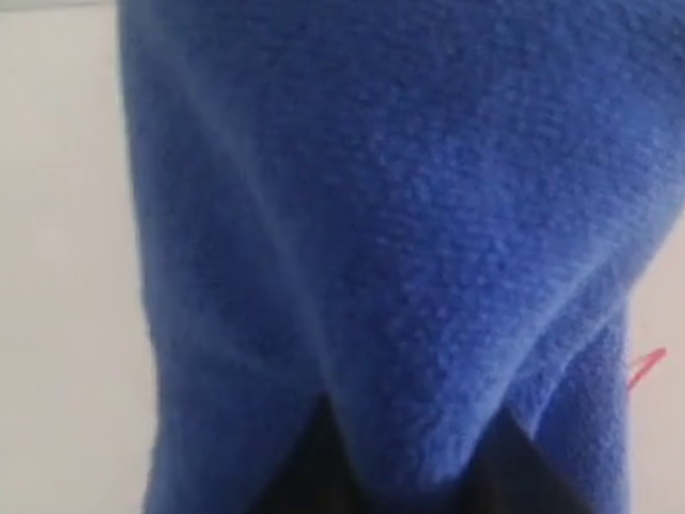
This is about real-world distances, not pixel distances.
[request] How far are the point at (453,51) and the point at (29,366) from each other?
[reply] Approx. 14.2 centimeters.
[request] Locate a blue cloth and estimate the distance from the camera (centimeters). It may not be in the frame, in which case answer "N/A".
[reply] (411,227), 9.4 centimeters
